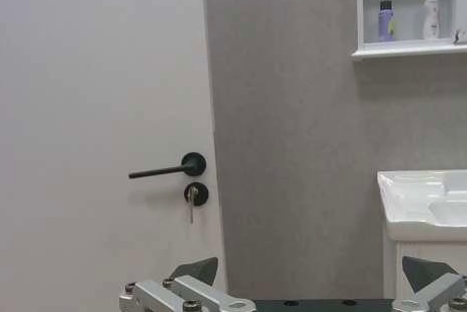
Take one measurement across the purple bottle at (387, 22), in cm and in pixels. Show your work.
Real size ≈ 11.9 cm
Edge pixels: (387, 0), (387, 41)
Apparent size = 41 − 0 = 41 px
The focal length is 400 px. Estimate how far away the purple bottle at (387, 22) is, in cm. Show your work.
Depth = focal length × real size / apparent size = 400 × 11.9 / 41 = 116.1 cm
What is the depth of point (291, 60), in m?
1.328
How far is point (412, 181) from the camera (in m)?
1.298
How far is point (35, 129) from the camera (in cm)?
84.5
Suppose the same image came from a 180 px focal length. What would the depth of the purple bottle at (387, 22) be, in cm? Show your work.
Depth = focal length × real size / apparent size = 180 × 11.9 / 41 = 52.2 cm
